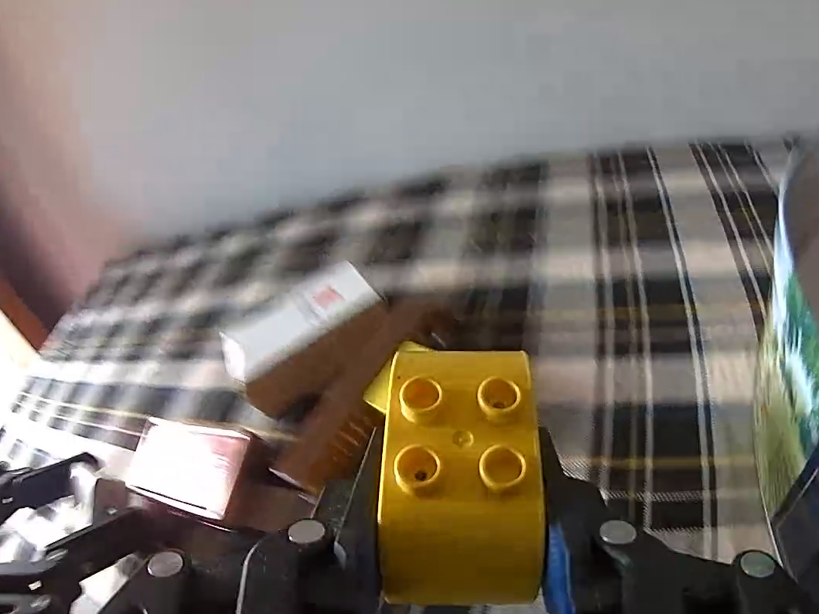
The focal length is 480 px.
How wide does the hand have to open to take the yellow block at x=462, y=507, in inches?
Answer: 1.3 in
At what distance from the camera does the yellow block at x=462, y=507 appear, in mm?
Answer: 85 mm
